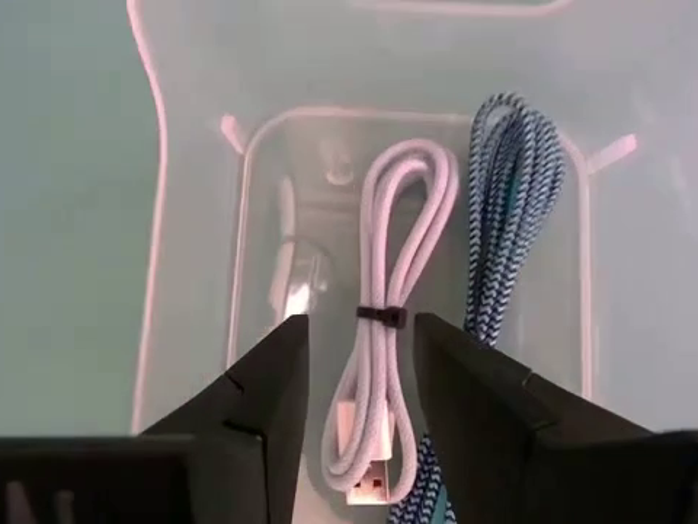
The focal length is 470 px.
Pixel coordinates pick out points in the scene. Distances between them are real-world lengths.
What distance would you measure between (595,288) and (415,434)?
0.251ft

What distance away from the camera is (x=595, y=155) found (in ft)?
0.539

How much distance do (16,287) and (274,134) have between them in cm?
10.2

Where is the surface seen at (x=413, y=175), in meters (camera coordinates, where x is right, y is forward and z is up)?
(0.020, 0.149, 0.027)

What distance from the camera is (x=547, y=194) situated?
146 millimetres

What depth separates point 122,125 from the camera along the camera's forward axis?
162 millimetres

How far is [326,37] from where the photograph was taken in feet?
0.545

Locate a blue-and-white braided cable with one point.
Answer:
(500, 205)

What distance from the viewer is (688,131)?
16.6cm

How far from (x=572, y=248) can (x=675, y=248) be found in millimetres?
35

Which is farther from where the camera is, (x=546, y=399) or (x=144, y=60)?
(x=144, y=60)

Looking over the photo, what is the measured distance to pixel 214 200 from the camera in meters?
0.160

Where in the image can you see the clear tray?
(188, 219)

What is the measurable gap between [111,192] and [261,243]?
56 mm

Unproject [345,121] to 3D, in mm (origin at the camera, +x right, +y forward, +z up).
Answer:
(-2, 164, 49)

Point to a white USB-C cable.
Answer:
[387,312]

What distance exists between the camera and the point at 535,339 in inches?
6.16

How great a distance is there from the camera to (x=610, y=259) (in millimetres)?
160
